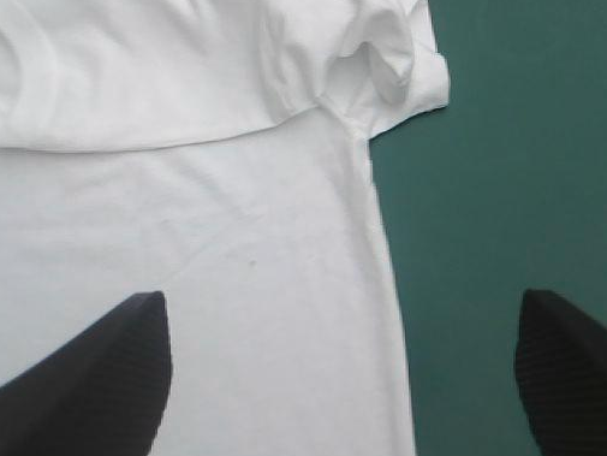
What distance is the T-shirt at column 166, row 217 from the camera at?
About 39.3 cm from the camera.

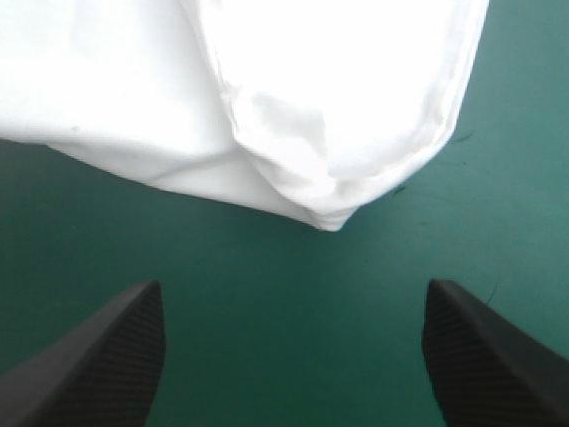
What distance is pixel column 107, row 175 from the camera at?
About 20.6 cm from the camera.

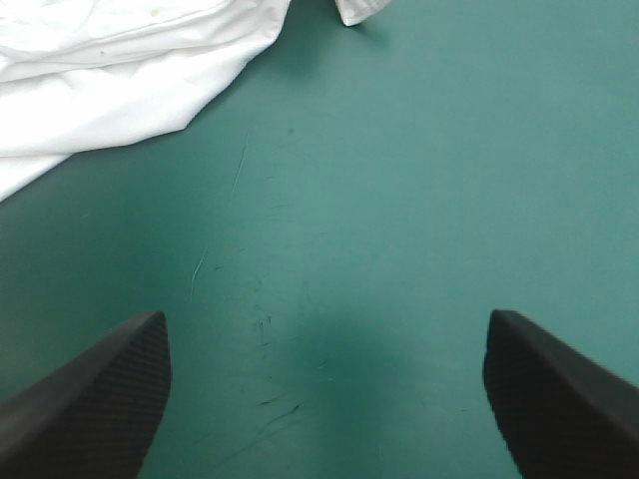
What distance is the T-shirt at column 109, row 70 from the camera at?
About 34.8 cm from the camera.

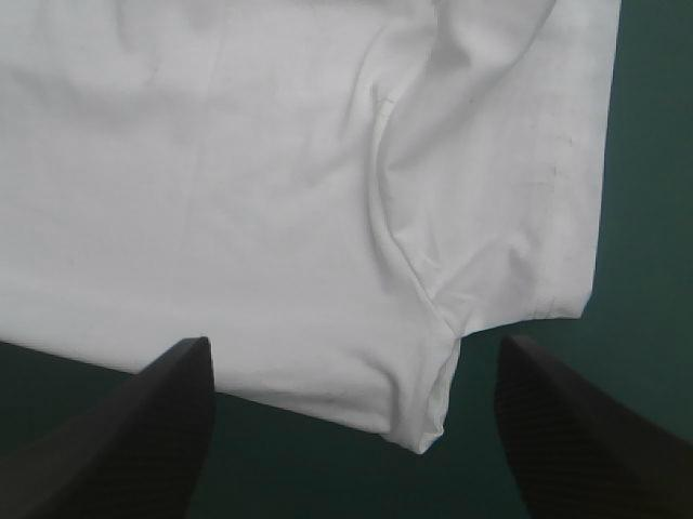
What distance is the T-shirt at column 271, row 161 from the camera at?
About 28.8 cm from the camera.

